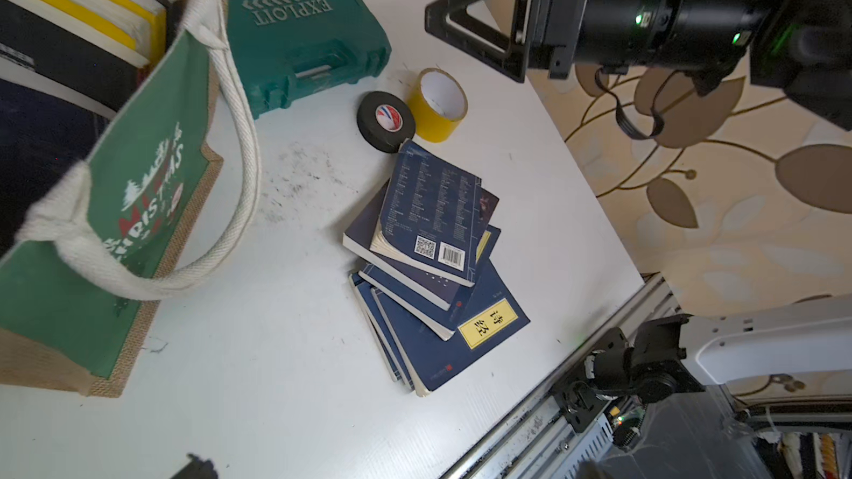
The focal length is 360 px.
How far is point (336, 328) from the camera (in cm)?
41.5
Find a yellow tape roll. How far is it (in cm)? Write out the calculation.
Position in the image: (437, 103)
Endpoints: (416, 127), (454, 79)
Apparent size = sqrt((454 - 416)^2 + (127 - 79)^2) = 61 px
Real size: about 9.5 cm
Depth = focal length * real size / apparent size = 360 * 9.5 / 61 = 56.1 cm
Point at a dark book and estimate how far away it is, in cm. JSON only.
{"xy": [434, 359], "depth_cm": 41.2}
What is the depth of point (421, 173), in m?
0.49
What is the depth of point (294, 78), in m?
0.44
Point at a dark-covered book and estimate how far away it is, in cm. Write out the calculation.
Position in the image: (430, 231)
Endpoints: (385, 196), (484, 228)
Apparent size = sqrt((484 - 385)^2 + (228 - 196)^2) = 104 px
Real size: about 14.0 cm
Depth = focal length * real size / apparent size = 360 * 14.0 / 104 = 48.5 cm
